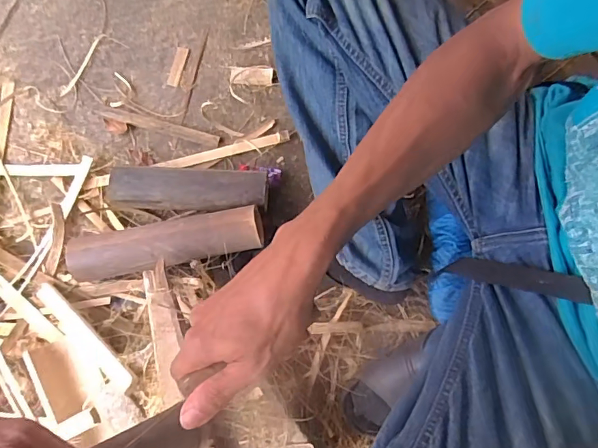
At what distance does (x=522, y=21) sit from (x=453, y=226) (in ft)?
1.008

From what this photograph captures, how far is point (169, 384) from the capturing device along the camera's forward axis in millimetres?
577

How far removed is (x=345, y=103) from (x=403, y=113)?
0.192 metres

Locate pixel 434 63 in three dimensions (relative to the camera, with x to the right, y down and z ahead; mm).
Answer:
(103, -122, 344)

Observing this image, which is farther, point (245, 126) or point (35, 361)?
point (245, 126)

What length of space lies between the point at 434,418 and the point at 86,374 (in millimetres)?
466

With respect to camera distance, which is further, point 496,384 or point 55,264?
point 55,264

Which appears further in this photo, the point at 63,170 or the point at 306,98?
the point at 63,170

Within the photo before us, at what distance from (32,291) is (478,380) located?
25.30 inches

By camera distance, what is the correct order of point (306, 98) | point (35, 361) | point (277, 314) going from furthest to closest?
point (35, 361)
point (306, 98)
point (277, 314)

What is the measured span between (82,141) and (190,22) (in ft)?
0.942

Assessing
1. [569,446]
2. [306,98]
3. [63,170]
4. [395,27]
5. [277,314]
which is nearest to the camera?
[277,314]

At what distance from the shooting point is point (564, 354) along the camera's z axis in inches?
16.80

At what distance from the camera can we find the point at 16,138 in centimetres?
77.6

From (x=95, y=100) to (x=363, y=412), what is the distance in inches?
26.45

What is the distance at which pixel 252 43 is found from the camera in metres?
0.803

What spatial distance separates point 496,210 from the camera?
0.471 m

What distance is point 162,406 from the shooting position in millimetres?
578

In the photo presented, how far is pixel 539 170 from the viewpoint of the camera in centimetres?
44.7

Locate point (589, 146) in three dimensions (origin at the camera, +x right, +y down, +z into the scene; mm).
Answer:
(219, -58, 345)

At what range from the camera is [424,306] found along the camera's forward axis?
2.289 feet

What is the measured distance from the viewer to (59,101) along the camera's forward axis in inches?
31.00

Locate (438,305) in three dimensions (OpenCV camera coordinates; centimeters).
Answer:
(17.5, 10.2, 57.7)
